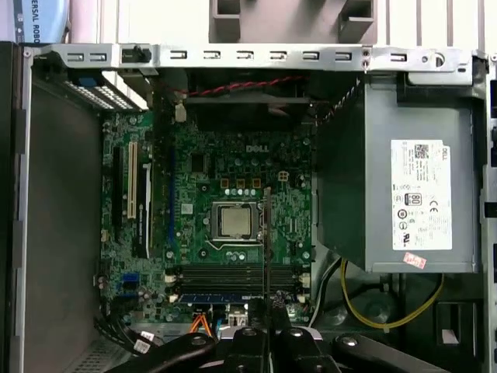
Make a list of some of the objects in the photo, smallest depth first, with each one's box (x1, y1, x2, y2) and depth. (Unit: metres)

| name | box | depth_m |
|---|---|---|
| red cable | [166, 75, 306, 96] | 0.211 |
| black computer fan | [186, 70, 308, 131] | 0.217 |
| gray power supply | [318, 76, 479, 273] | 0.218 |
| yellow cable | [341, 260, 444, 330] | 0.284 |
| open computer case | [0, 43, 497, 373] | 0.293 |
| green motherboard | [99, 112, 312, 322] | 0.355 |

